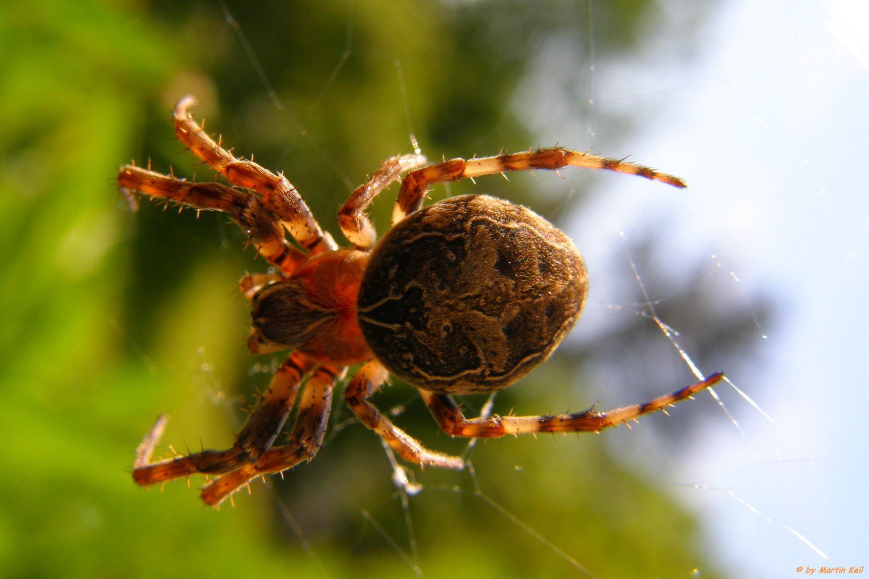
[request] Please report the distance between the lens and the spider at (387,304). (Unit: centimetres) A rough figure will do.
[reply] 2
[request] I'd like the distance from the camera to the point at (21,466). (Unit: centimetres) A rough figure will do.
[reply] 3
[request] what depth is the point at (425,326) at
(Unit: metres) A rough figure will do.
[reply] 0.02
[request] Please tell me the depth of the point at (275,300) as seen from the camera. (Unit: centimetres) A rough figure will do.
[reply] 3
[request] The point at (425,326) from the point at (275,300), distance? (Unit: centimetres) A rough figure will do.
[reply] 1
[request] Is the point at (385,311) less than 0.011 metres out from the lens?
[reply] no
